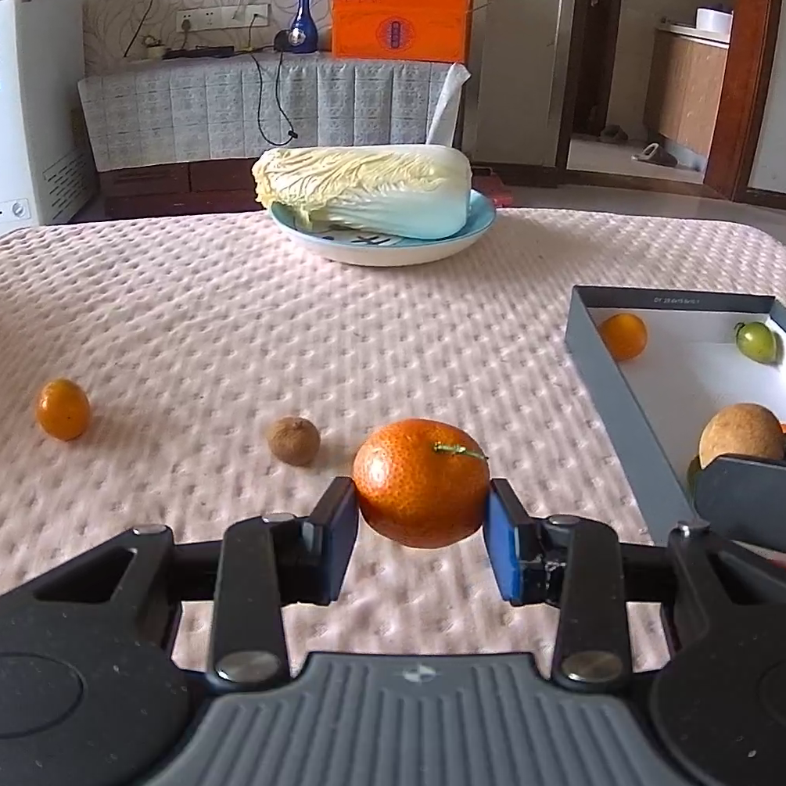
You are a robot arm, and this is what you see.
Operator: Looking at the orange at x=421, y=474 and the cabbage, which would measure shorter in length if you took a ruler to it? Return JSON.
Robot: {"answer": "orange"}
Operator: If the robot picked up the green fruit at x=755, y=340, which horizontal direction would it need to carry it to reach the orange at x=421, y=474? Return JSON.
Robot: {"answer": "left"}
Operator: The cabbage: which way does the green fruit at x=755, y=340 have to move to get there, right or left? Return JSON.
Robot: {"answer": "left"}
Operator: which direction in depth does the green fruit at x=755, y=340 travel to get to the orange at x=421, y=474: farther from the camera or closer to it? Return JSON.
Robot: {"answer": "closer"}
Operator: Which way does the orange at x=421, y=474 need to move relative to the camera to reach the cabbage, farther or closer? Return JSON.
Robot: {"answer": "farther"}
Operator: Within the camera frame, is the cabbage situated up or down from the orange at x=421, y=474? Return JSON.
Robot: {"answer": "up"}
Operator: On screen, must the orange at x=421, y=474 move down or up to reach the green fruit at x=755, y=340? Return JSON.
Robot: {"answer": "up"}
